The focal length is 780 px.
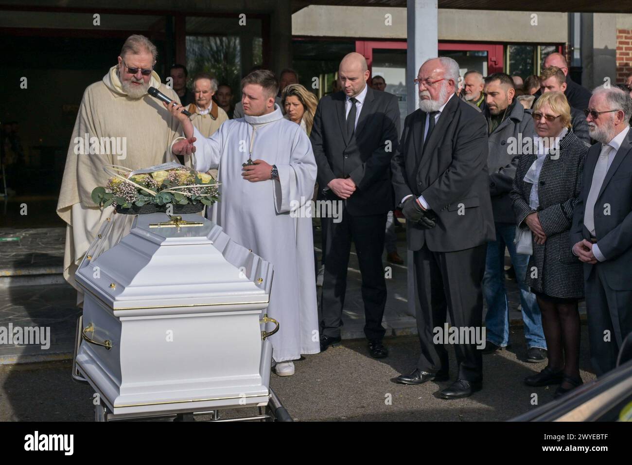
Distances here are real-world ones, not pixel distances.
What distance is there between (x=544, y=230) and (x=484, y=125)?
0.78m

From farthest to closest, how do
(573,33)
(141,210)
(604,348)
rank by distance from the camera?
(573,33) → (604,348) → (141,210)

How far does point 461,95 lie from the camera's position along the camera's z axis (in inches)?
293

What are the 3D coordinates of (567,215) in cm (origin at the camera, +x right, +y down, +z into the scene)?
(160, -11, 496)

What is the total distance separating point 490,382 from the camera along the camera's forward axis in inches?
207

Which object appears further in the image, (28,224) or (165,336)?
(28,224)

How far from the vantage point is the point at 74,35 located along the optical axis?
11.4m

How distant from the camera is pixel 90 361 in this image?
11.2ft

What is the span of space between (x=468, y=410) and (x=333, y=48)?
9.31 meters

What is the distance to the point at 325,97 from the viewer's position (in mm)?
6070

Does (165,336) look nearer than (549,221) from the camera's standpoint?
Yes

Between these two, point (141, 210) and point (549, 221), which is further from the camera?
point (549, 221)

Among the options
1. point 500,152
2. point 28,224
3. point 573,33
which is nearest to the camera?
point 500,152

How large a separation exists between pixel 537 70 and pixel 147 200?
1165 centimetres

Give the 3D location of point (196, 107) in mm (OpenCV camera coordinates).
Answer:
(-1117, -1162, 7285)

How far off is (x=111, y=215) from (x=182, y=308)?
220 centimetres

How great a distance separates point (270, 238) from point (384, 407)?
4.61 ft

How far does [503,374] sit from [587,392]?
398 cm

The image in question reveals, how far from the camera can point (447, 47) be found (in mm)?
13641

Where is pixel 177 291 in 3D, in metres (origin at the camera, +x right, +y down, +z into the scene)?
(-0.51, 0.22, 2.89)

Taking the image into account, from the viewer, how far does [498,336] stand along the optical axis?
598 cm

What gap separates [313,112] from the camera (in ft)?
22.6

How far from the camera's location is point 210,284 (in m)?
2.96
